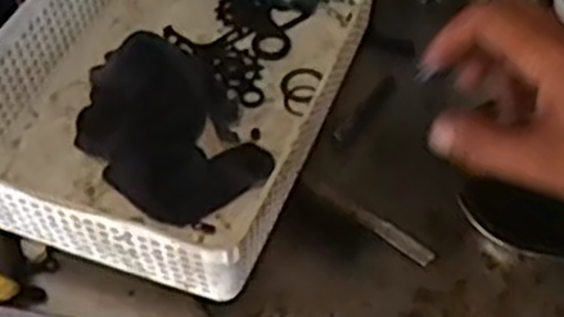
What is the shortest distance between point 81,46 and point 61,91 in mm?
46

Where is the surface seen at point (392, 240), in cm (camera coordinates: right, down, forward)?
(8.3, 6.2, 66.0)

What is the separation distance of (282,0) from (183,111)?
16.7cm

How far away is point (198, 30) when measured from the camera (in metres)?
0.788

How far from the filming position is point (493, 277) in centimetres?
65.0

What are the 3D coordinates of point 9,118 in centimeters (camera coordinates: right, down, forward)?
(-21.1, -3.2, 70.6)

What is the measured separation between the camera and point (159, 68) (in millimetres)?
691

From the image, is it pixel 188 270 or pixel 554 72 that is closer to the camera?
pixel 554 72

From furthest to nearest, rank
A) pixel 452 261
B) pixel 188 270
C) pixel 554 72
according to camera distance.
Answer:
pixel 452 261, pixel 188 270, pixel 554 72

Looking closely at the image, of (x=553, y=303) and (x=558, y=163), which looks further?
(x=553, y=303)

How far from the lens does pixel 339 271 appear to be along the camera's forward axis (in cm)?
66.2

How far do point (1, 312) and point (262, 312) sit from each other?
7.26 inches

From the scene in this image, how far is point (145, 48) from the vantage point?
694 millimetres

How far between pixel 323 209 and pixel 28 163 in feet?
0.743

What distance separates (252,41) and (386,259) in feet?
0.776

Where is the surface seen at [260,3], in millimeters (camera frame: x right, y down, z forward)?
(-20, -142, 801)

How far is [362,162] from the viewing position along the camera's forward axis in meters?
0.721

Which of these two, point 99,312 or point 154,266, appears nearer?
point 154,266

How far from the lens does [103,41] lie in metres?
0.775

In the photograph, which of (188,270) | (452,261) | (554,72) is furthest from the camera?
(452,261)

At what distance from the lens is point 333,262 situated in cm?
66.4

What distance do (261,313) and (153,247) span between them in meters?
0.106

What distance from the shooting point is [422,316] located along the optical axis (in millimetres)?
638
